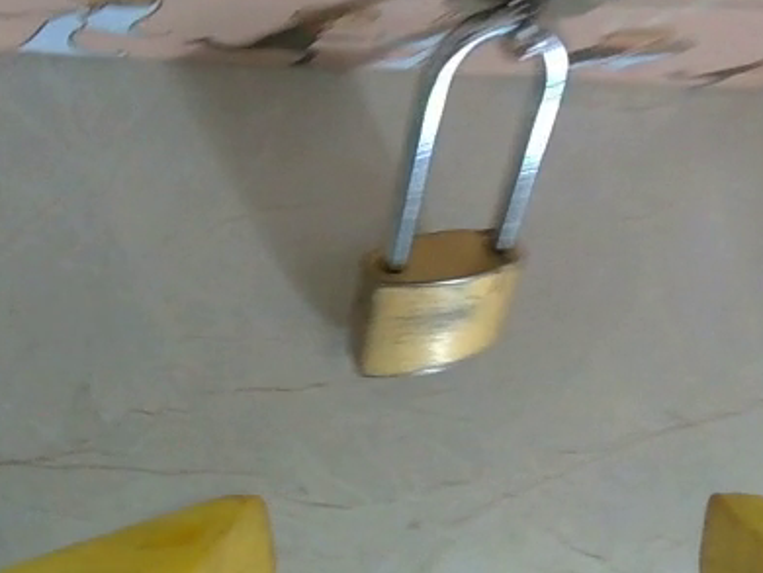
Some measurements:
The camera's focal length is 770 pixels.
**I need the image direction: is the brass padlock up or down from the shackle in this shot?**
down

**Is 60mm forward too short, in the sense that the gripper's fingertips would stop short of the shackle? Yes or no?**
No

